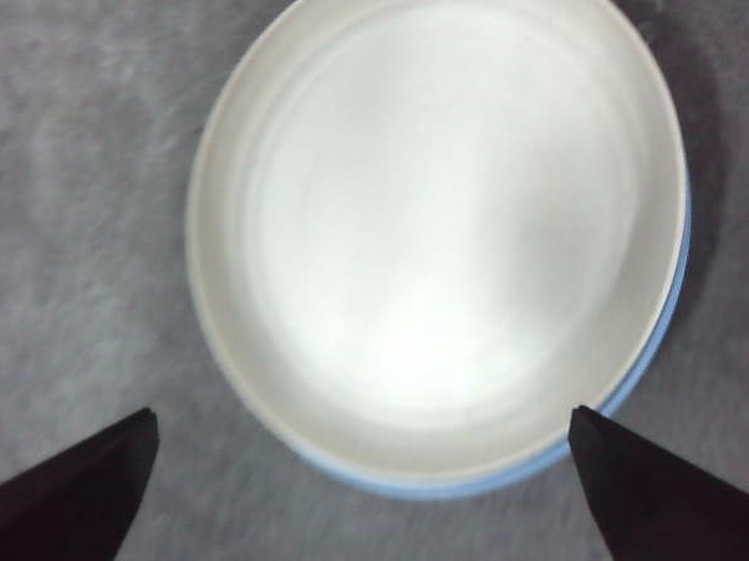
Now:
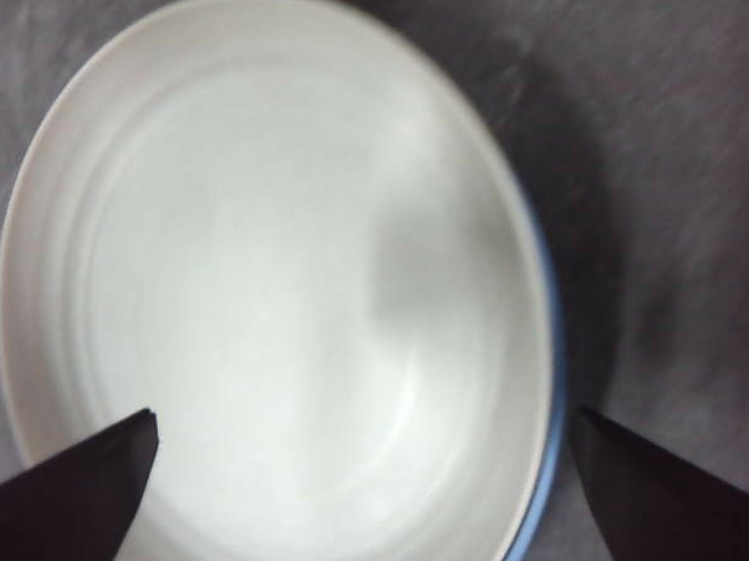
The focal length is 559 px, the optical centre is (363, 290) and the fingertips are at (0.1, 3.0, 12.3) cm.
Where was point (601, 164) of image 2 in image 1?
[716, 95]
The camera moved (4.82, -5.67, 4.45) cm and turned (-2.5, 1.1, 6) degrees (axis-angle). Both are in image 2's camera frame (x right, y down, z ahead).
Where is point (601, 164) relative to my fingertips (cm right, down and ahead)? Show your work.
Same point in image 1: (716, 95)
Lens distortion: small
Without the rotation = (716, 95) rotated by (2.5, -1.1, -6) degrees = (684, 34)
Shift in y = 34 - 164 = -130 px
Pixels from centre = 34 - 290 = -256 px
Depth = (focal length × move down - pixels from centre × move ahead) / shift = (559 × (-5.67) - (-256) × 4.45) / (-130) = (-3169.53 - (-1139.2)) / (-130) = -2030.33 / (-130) = 15.6 cm
Right of the camera = (x - centre x) × depth / focal length = (601 - 363) × 15.6 / 559 = 6.6 cm
Down from the camera = (y - centre y) × depth / focal length = (164 - 290) × 15.6 / 559 = -3.5 cm
Offset = (right, down, depth) - fingertips = (6.6, -3.5, 15.6) - (0.1, 3.0, 12.3) = (6.5, -6.5, 3.3) cm
Is that point where the fingertips would close? no
